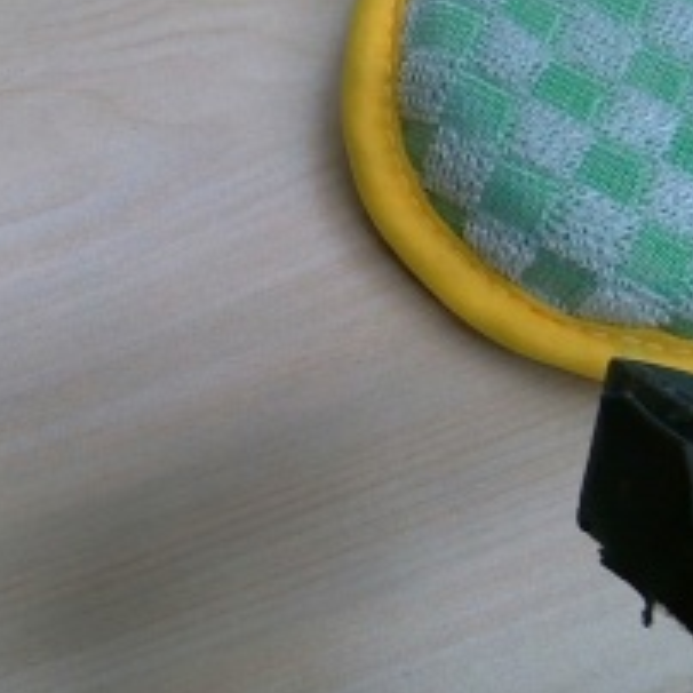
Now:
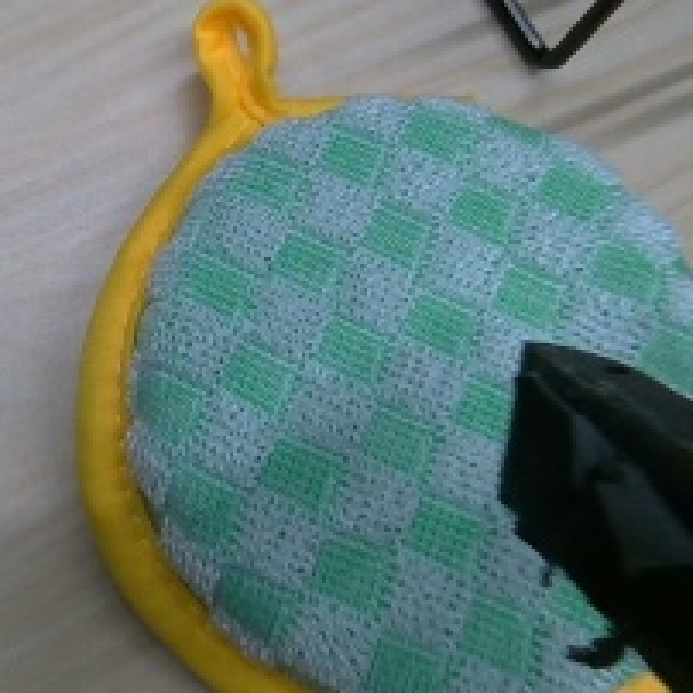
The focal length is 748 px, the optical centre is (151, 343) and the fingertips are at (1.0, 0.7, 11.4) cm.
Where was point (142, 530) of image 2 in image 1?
[401, 166]
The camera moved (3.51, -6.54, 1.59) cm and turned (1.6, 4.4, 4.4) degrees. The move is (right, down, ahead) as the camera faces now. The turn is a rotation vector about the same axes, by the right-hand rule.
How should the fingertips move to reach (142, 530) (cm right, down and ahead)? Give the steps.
Same point in image 1: (401, 166)
Lens distortion: small
Without the rotation = (401, 166) rotated by (-1.6, -4.4, -4.4) degrees = (324, 176)
Shift in y = 176 − 530 = -354 px
Pixels from centre = 176 − 343 = -167 px
Depth = (focal length × move down − pixels from centre × move ahead) / shift = (748 × (-6.54) − (-167) × 1.59) / (-354) = (-4891.92 − (-265.53)) / (-354) = -4626.39 / (-354) = 13.1 cm
Right of the camera = (x − centre x) × depth / focal length = (142 − 151) × 13.1 / 748 = -0.2 cm
Down from the camera = (y − centre y) × depth / focal length = (530 − 343) × 13.1 / 748 = 3.3 cm
Offset = (right, down, depth) − fingertips = (-0.2, 3.3, 13.1) − (1.0, 0.7, 11.4) = (-1.2, 2.6, 1.7) cm
Between the fingers? no
